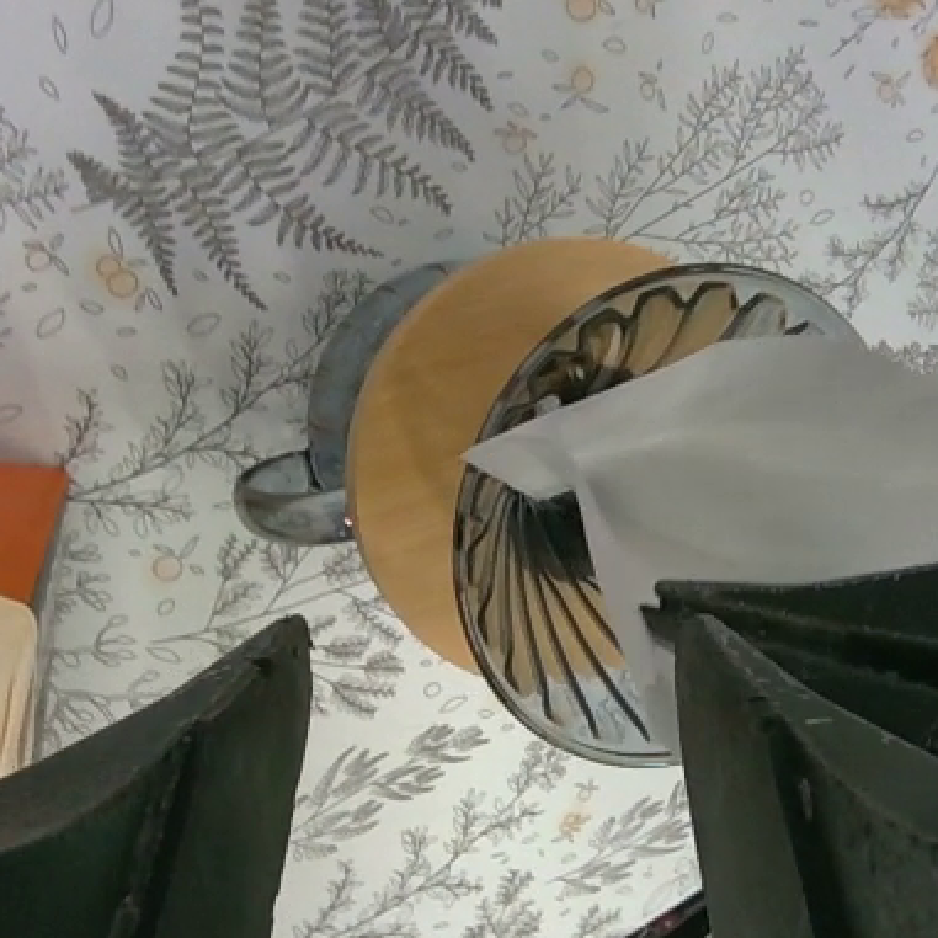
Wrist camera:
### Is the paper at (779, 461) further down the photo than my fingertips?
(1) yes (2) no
(2) no

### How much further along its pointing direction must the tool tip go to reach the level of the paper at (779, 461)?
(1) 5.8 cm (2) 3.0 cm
(1) 5.8 cm

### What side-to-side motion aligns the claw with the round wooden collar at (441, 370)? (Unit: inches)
left by 0.5 in

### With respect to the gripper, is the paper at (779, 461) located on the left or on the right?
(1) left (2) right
(2) right

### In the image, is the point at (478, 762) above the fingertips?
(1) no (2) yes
(1) no

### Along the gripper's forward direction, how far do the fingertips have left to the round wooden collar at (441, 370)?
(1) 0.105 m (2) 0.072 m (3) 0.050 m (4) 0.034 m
(1) 0.105 m

